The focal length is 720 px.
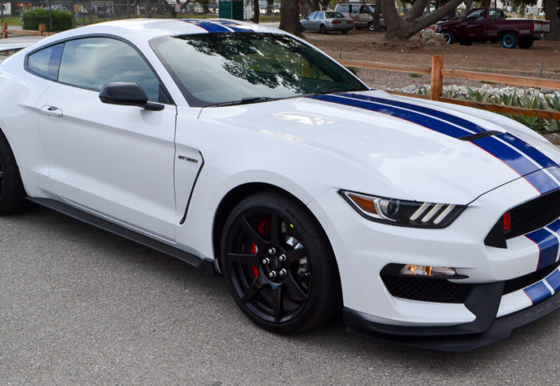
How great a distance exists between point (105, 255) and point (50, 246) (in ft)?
1.57

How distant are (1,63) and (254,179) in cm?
316

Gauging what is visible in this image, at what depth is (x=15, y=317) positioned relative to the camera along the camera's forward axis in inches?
157

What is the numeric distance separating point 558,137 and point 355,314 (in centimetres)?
698

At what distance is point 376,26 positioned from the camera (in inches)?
1931

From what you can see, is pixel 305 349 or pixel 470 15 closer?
pixel 305 349

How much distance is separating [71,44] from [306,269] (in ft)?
8.71

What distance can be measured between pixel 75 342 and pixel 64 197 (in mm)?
1531

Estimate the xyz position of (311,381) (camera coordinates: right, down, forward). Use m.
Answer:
(0.14, 0.87, 3.30)

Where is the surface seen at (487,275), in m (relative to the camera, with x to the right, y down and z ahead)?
(0.92, 0.37, 3.19)

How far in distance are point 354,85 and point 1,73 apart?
9.01 feet

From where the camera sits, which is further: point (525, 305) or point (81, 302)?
point (81, 302)

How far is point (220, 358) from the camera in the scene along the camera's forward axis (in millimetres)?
3521

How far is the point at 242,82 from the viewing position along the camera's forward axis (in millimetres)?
4401

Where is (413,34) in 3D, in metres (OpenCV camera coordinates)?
(5.76, -6.87, 31.23)

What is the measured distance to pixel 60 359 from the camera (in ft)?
11.5

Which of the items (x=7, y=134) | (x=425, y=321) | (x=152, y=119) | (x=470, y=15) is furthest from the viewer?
(x=470, y=15)

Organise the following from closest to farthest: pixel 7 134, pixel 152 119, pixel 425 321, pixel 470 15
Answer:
pixel 425 321 < pixel 152 119 < pixel 7 134 < pixel 470 15

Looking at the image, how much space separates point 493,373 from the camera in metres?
3.35

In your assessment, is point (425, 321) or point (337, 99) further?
point (337, 99)

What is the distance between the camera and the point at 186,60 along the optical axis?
4.41 m

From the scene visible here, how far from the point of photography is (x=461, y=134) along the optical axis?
3761mm

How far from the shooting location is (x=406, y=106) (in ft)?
14.1
